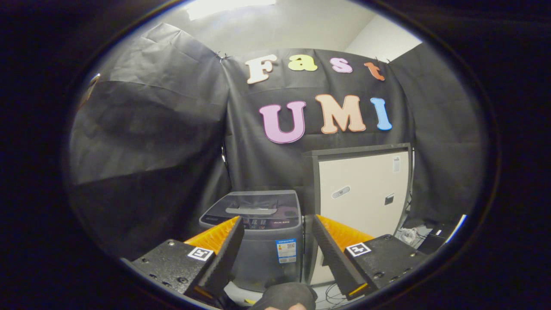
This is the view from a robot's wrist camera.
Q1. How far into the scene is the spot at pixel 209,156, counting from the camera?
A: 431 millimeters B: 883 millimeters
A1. A: 431 millimeters

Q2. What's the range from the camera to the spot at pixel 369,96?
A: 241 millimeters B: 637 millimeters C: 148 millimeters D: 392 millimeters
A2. D: 392 millimeters

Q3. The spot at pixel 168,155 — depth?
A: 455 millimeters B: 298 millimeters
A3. B: 298 millimeters

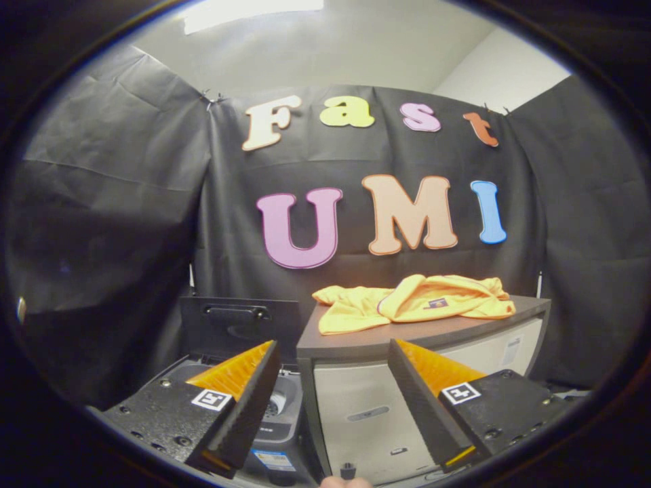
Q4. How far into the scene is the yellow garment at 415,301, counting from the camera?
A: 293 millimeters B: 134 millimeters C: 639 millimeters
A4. A: 293 millimeters

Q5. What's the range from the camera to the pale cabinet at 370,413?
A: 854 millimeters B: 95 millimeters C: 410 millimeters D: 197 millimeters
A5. D: 197 millimeters

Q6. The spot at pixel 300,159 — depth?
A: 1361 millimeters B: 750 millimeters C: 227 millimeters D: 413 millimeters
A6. B: 750 millimeters

